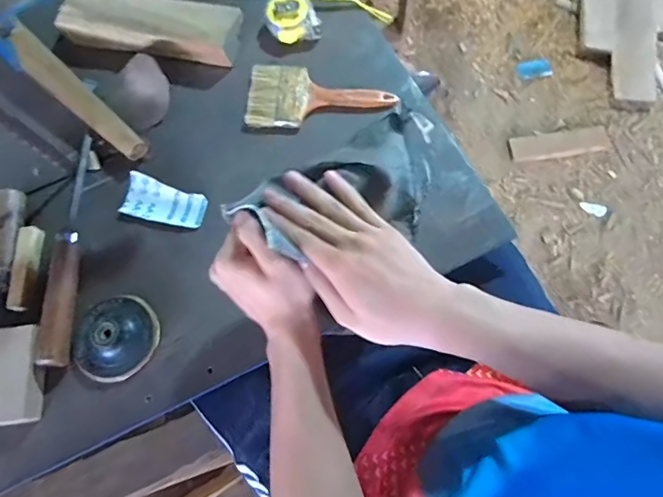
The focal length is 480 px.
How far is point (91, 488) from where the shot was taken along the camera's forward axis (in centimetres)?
111.2

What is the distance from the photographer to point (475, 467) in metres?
0.383

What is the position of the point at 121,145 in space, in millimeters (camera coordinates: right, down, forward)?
(-254, -124, 578)

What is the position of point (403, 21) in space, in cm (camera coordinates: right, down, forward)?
(23.4, -74.1, 156.4)

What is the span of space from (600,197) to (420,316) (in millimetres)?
1251

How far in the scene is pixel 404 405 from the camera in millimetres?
466

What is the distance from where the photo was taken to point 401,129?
433 millimetres

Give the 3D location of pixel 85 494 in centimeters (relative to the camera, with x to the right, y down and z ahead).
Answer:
(-56.9, 56.9, 110.6)

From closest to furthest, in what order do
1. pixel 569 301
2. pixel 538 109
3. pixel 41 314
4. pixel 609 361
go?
pixel 609 361
pixel 41 314
pixel 569 301
pixel 538 109

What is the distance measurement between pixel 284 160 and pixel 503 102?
1146mm

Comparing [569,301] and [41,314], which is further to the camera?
[569,301]

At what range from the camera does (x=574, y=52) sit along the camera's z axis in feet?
5.058

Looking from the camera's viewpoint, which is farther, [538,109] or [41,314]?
[538,109]

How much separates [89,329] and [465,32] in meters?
1.528

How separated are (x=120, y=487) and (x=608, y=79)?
178.6 centimetres

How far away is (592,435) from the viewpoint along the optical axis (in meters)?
0.331

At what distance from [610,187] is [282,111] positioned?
1159 mm

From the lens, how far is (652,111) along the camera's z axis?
1.458 metres

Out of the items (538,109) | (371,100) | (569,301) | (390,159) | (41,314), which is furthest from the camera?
(538,109)

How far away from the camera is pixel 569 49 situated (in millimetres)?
1547

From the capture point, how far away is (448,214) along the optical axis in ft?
1.825

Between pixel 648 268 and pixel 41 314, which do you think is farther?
pixel 648 268

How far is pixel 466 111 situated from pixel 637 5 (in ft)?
2.193
